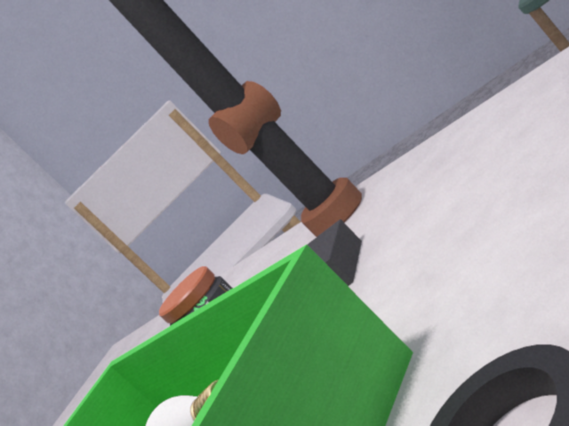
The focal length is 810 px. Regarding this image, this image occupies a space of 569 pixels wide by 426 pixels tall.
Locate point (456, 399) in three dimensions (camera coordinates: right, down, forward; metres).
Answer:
(0.102, 0.111, 0.475)

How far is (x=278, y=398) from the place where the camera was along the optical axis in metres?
0.513

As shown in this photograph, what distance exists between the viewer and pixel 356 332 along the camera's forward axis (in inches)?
23.01

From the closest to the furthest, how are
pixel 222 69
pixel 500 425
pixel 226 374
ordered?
pixel 500 425 < pixel 226 374 < pixel 222 69

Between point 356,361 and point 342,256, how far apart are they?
0.277 m

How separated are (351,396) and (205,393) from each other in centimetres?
10.0

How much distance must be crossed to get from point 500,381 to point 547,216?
200 mm

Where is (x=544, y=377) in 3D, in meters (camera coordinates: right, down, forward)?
(0.143, 0.091, 0.443)

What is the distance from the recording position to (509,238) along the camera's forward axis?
0.639 m

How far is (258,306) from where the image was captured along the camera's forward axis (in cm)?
63.6

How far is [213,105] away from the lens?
984 mm

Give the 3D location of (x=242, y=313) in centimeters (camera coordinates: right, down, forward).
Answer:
(-3.4, 8.1, 65.0)

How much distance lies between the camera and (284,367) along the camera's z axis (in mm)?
527

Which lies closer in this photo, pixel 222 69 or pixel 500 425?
pixel 500 425

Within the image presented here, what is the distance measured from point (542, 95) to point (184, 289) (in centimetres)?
41.6

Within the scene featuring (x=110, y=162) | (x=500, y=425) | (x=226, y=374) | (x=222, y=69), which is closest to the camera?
(x=500, y=425)

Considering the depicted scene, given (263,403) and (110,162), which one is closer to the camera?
(263,403)

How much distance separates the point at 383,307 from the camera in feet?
2.365

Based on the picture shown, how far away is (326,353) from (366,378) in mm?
38

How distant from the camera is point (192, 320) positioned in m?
0.681

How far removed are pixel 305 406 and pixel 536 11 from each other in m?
1.528

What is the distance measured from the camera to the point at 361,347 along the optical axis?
58.1cm
